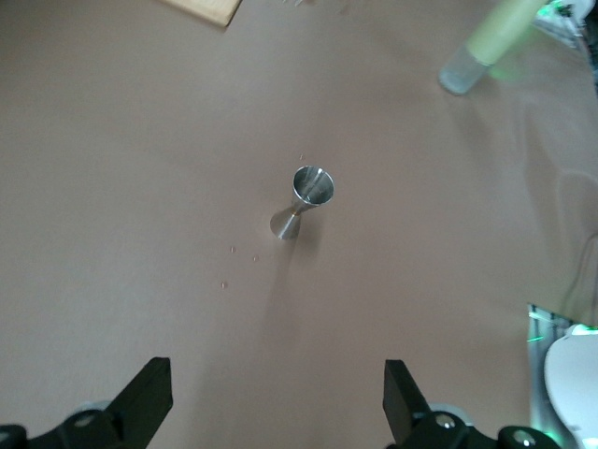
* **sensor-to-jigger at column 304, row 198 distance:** 44.5 cm.
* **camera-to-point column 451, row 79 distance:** 72.6 cm.
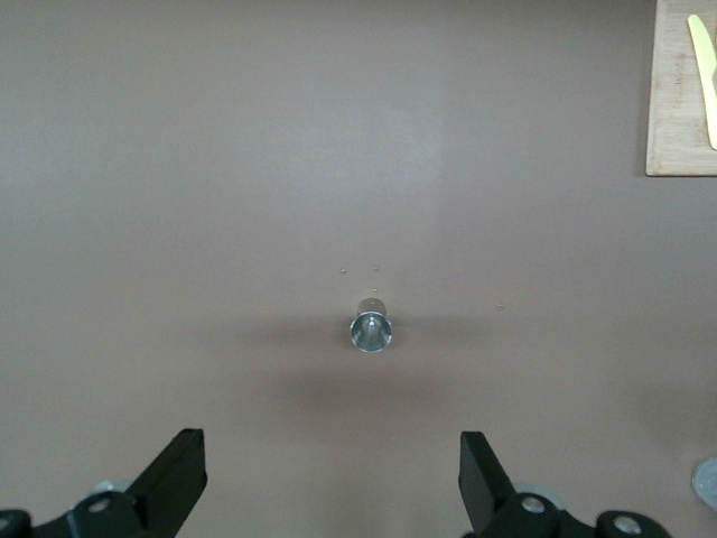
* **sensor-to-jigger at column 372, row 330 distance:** 55.5 cm.
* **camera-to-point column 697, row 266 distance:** 60.3 cm.
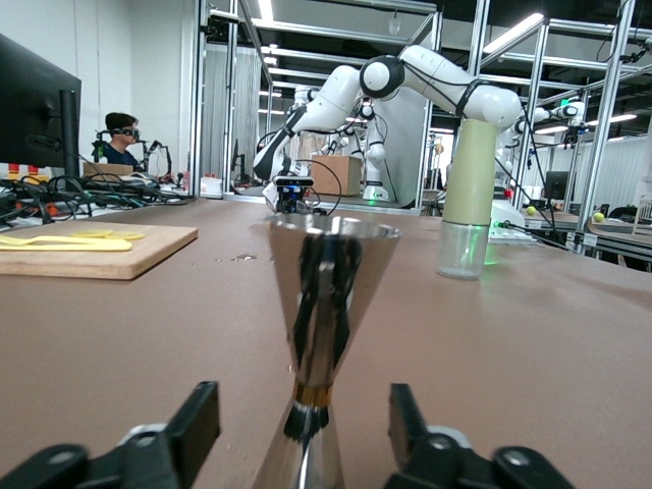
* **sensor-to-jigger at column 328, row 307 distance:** 12.8 cm.
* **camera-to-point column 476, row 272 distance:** 60.4 cm.
